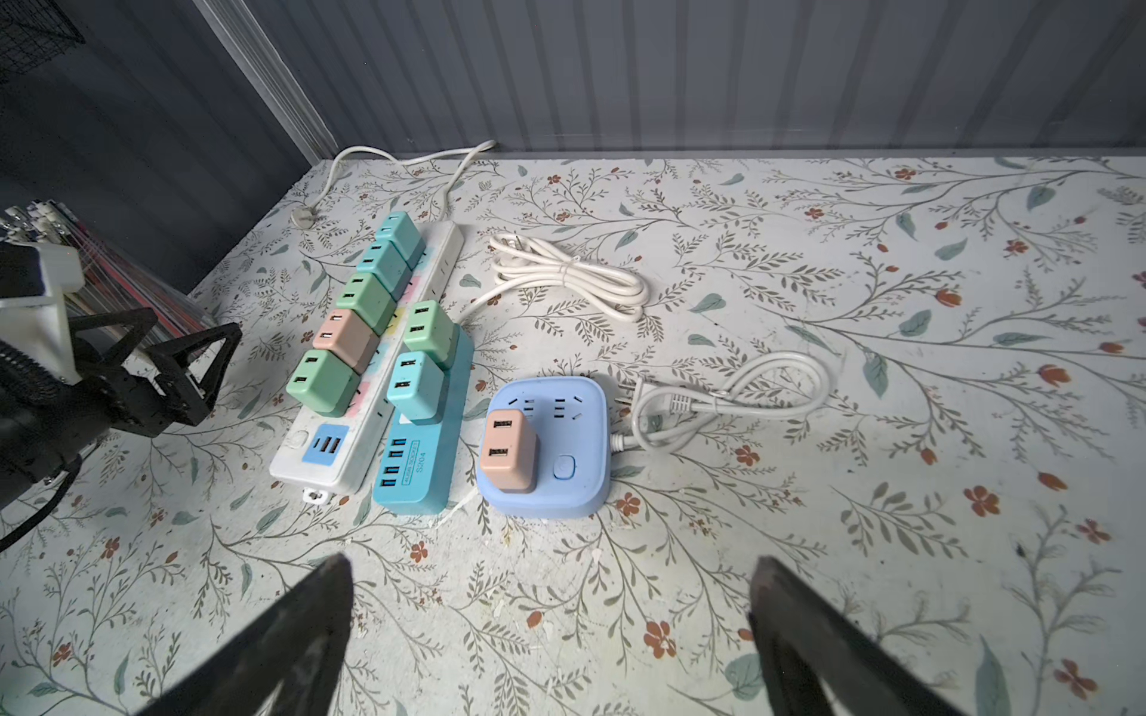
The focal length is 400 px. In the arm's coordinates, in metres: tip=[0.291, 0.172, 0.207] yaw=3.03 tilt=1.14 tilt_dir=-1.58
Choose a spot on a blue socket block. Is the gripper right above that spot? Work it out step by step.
Blue socket block: at (582, 421)
Where the gripper would land: (623, 642)
Gap right in the picture ≈ -0.012 m
Gap up in the picture ≈ 0.126 m
Picture right, in the arm's axes = (cos(yaw), sin(yaw)) = (cos(3.03), sin(3.03)) = (-0.994, 0.111)
Picture up, in the arm's axes = (-sin(yaw), cos(yaw)) = (-0.111, -0.994)
Move = gap right × picture right + gap up × picture up = -0.012 × (-0.994, 0.111) + 0.126 × (-0.111, -0.994) = (-0.002, -0.127) m
Target = tip + move = (0.291, 0.172) + (-0.002, -0.127) = (0.289, 0.045) m
Length of the move = √((-0.002)² + (-0.127)²) = 0.127 m
Lined up (within 0.02 m)? 0.127 ≥ 0.02, so no
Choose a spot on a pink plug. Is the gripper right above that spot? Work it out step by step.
Pink plug: at (508, 451)
Where the gripper would land: (623, 642)
Gap right in the picture ≈ -0.054 m
Gap up in the picture ≈ 0.091 m
Picture right, in the arm's axes = (cos(yaw), sin(yaw)) = (cos(3.03), sin(3.03)) = (-0.994, 0.111)
Picture up, in the arm's axes = (-sin(yaw), cos(yaw)) = (-0.111, -0.994)
Move = gap right × picture right + gap up × picture up = -0.054 × (-0.994, 0.111) + 0.091 × (-0.111, -0.994) = (0.044, -0.096) m
Target = tip + move = (0.291, 0.172) + (0.044, -0.096) = (0.335, 0.076) m
Length of the move = √(0.044² + (-0.096)²) = 0.106 m
Lined up (within 0.02 m)? 0.106 ≥ 0.02, so no
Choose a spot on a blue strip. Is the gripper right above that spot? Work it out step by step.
Blue strip: at (427, 461)
Where the gripper would land: (623, 642)
Gap right in the picture ≈ -0.136 m
Gap up in the picture ≈ 0.112 m
Picture right, in the arm's axes = (cos(yaw), sin(yaw)) = (cos(3.03), sin(3.03)) = (-0.994, 0.111)
Picture up, in the arm's axes = (-sin(yaw), cos(yaw)) = (-0.111, -0.994)
Move = gap right × picture right + gap up × picture up = -0.136 × (-0.994, 0.111) + 0.112 × (-0.111, -0.994) = (0.123, -0.126) m
Target = tip + move = (0.291, 0.172) + (0.123, -0.126) = (0.414, 0.046) m
Length of the move = √(0.123² + (-0.126)²) = 0.176 m
Lined up (within 0.02 m)? 0.176 ≥ 0.02, so no
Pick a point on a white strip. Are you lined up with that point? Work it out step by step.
White strip: at (442, 251)
Where the gripper would land: (623, 642)
Gap right in the picture ≈ -0.161 m
Gap up in the picture ≈ 0.349 m
Picture right, in the arm's axes = (cos(yaw), sin(yaw)) = (cos(3.03), sin(3.03)) = (-0.994, 0.111)
Picture up, in the arm's axes = (-sin(yaw), cos(yaw)) = (-0.111, -0.994)
Move = gap right × picture right + gap up × picture up = -0.161 × (-0.994, 0.111) + 0.349 × (-0.111, -0.994) = (0.121, -0.365) m
Target = tip + move = (0.291, 0.172) + (0.121, -0.365) = (0.412, -0.193) m
Length of the move = √(0.121² + (-0.365)²) = 0.385 m
Lined up (within 0.02 m)? 0.385 ≥ 0.02, so no
